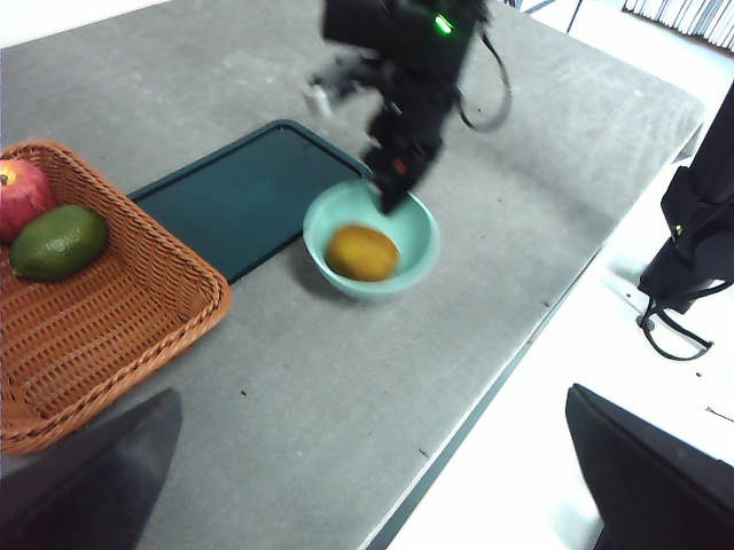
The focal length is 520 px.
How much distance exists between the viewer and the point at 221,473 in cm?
39.9

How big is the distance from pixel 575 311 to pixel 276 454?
339 mm

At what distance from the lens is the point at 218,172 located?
61.4 centimetres

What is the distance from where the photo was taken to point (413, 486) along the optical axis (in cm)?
41.7

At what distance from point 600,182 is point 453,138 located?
208 millimetres

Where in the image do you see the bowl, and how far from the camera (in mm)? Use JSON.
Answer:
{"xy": [419, 235], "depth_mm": 525}

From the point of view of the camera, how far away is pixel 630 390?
0.498m

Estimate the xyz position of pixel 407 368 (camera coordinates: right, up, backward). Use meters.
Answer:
(0.030, -0.086, -0.481)

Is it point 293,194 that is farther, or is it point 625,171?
point 625,171

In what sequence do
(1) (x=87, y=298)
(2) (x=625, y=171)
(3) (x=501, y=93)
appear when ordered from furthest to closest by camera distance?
(3) (x=501, y=93), (2) (x=625, y=171), (1) (x=87, y=298)

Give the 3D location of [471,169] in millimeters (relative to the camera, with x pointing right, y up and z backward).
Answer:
(127, 141, -690)

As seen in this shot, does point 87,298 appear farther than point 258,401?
Yes

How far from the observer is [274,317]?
497 millimetres

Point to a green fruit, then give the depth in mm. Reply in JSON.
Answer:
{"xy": [57, 241], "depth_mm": 449}

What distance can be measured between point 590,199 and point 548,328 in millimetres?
233

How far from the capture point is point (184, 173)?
1.975 feet

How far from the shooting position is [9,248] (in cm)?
49.0

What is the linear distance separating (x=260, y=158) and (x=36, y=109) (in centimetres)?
28.5

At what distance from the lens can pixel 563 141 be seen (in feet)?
2.498
